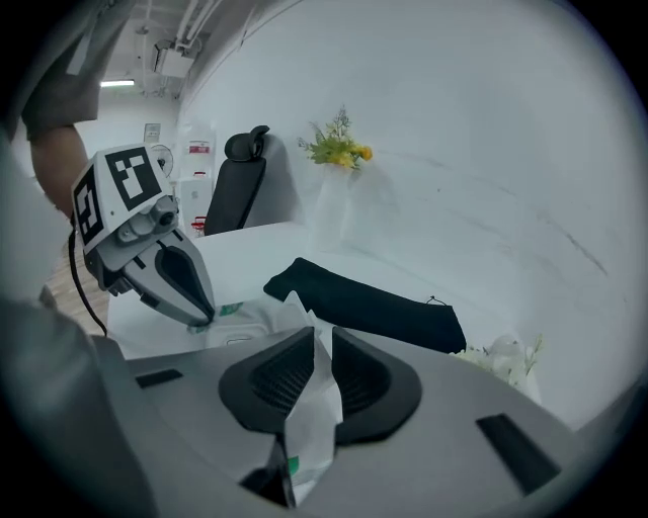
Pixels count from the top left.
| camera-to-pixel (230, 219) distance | 0.586 meters. |
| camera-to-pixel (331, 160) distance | 0.336 meters. |
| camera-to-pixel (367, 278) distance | 0.366 meters. |
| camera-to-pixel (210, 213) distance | 0.736 meters. |
